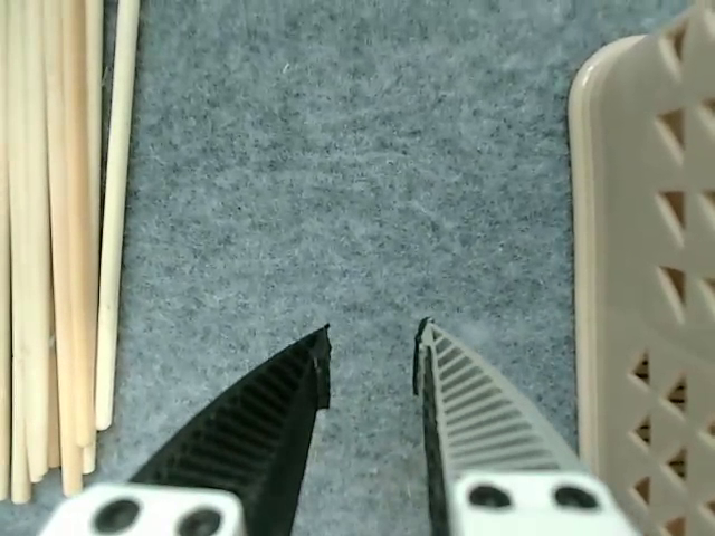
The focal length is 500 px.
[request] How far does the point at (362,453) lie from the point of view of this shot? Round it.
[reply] ~0.16 metres.
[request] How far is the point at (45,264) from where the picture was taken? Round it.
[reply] ~0.15 metres.
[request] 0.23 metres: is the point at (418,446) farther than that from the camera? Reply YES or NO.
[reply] NO.
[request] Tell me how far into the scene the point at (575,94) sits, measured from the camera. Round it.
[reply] ~0.14 metres.
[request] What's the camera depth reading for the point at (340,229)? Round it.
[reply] ~0.15 metres.
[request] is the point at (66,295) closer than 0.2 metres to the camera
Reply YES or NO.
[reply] YES.
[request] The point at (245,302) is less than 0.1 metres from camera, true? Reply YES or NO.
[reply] NO.
